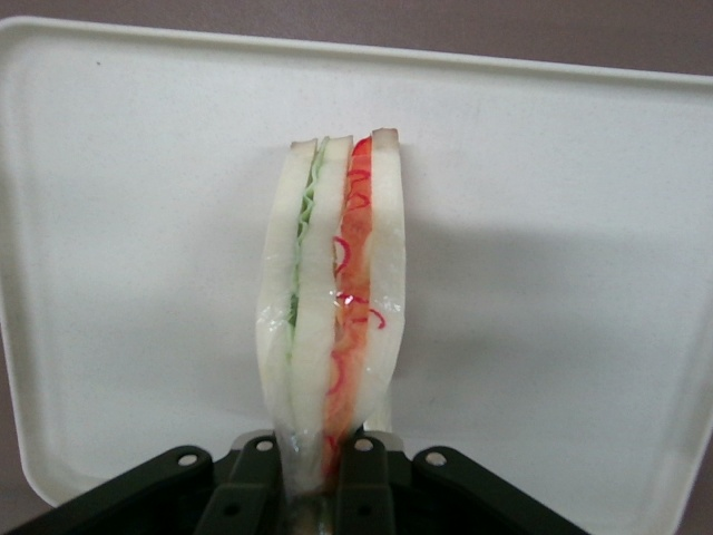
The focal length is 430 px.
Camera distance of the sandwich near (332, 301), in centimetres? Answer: It's 14.1 cm away.
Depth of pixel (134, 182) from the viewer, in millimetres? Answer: 214 mm.
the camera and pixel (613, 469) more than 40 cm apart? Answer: no
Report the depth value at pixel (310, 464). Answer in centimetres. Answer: 11.9 cm from the camera.
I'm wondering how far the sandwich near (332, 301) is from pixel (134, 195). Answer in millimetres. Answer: About 137 mm.
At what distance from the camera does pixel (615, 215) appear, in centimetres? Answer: It's roughly 21.0 cm from the lens.
